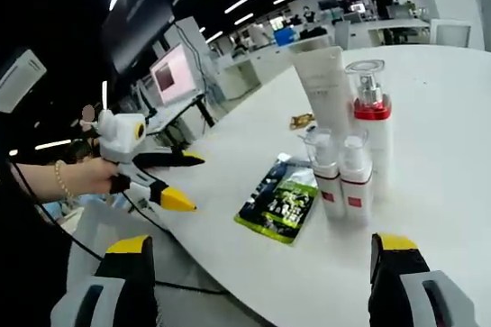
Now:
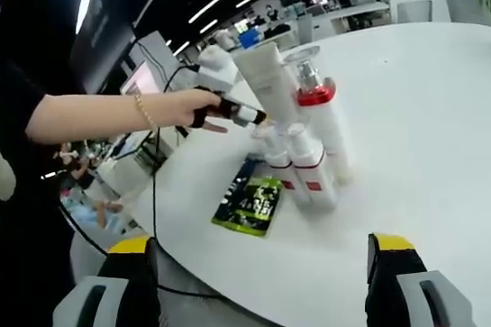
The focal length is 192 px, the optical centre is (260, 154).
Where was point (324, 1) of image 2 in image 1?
[362, 10]
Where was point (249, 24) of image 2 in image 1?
[284, 22]
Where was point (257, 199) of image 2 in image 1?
[286, 204]
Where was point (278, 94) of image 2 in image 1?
[334, 101]
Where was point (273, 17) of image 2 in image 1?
[309, 19]
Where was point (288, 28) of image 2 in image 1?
[324, 32]
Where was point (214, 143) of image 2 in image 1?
[244, 138]
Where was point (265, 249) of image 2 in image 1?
[289, 257]
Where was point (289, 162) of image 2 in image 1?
[337, 174]
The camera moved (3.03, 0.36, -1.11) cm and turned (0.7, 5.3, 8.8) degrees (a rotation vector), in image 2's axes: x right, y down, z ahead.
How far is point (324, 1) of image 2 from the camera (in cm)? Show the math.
Same point in image 1: (362, 10)
Lens distortion: too large to triangulate
Depth by eye ≈ 337.8 cm
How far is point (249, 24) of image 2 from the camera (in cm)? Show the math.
Same point in image 1: (284, 22)
Lens distortion: too large to triangulate
Depth by eye ≈ 444.3 cm
